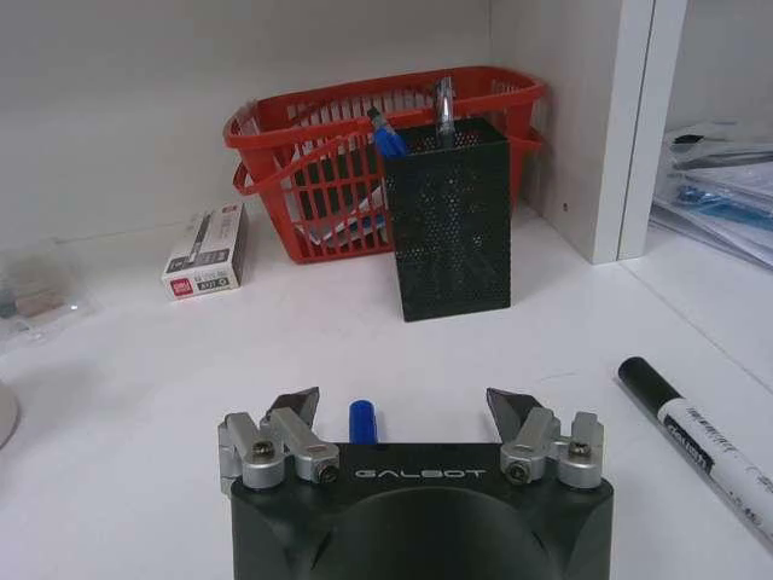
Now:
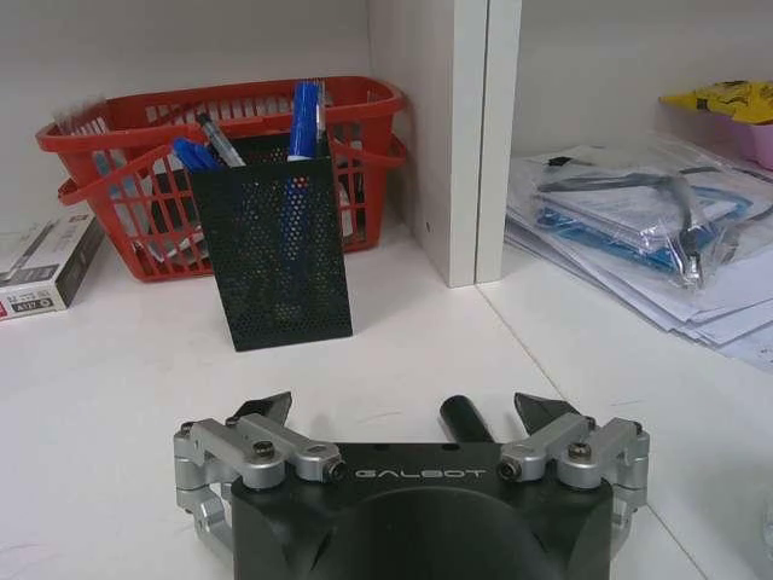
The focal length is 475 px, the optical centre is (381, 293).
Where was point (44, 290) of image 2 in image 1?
[223, 271]
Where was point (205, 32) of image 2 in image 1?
[340, 33]
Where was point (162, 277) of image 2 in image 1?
[316, 258]
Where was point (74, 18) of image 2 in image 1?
[230, 31]
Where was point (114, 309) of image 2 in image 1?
[280, 287]
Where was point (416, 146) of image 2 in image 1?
[553, 130]
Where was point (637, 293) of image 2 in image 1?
out of view
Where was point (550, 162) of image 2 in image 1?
[676, 141]
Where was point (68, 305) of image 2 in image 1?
[240, 284]
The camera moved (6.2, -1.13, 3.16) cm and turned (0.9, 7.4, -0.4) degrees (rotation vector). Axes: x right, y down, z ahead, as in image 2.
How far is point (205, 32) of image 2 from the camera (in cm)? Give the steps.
Match in image 1: (340, 33)
Lens distortion: small
Corrected for the turn = (340, 33) rotated by (-0.9, -7.4, 0.4) degrees = (280, 37)
Disparity in x = 280 - 205 = 75 px
Pixels from centre = 280 - 381 = -101 px
Depth = (focal length × move right - pixels from centre × move ahead) / disparity = (475 × 6.2 - (-101) × 3.16) / 75 = (2945 - (-319.16)) / 75 = 3264.16 / 75 = 43.5 cm
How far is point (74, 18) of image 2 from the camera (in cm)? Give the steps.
Match in image 1: (230, 31)
Lens distortion: small
Corrected for the turn = (230, 31) rotated by (-0.9, -7.4, 0.4) degrees = (163, 26)
Disparity in x = 163 - 74 = 89 px
Pixels from centre = 163 - 381 = -218 px
Depth = (focal length × move right - pixels from centre × move ahead) / disparity = (475 × 6.2 - (-218) × 3.16) / 89 = (2945 - (-688.88)) / 89 = 3633.88 / 89 = 40.8 cm
